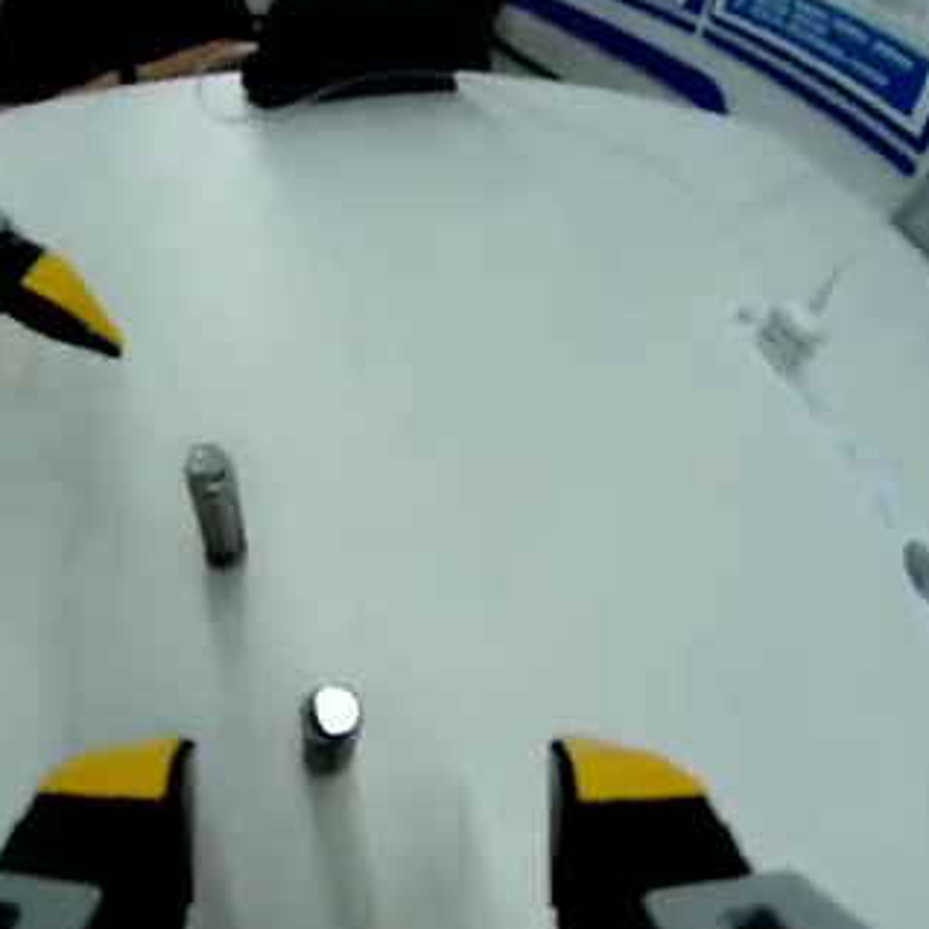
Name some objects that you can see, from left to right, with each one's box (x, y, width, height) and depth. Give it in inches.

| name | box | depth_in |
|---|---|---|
| silver metal cylinder | [184, 444, 61, 123] | 7.0 |
| silver metal cylinder | [301, 684, 61, 93] | 5.3 |

